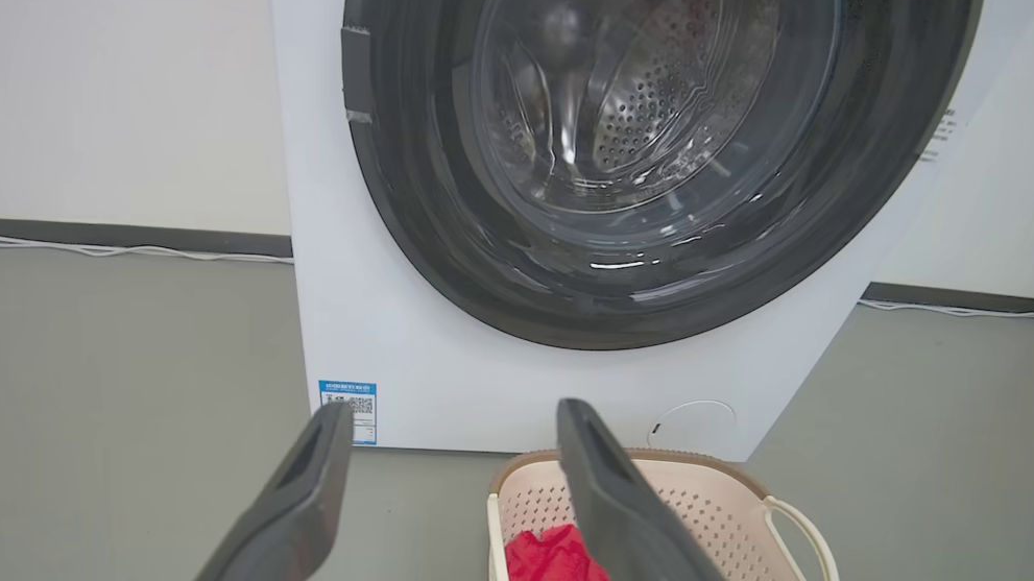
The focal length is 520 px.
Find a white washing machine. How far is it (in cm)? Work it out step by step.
Position in the image: (615, 161)
Endpoints: (291, 220), (911, 220)
Apparent span = 911 - 291 = 620 px
True span ~ 62.4 cm
Depth = focal length * true span / apparent span = 520 * 62.4 / 620 = 52.3 cm
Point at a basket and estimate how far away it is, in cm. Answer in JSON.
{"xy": [721, 503], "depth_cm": 57.3}
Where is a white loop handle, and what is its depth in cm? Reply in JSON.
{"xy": [772, 503], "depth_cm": 52.4}
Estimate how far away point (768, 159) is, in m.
0.485
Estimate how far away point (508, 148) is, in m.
0.483
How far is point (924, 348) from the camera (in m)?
1.021
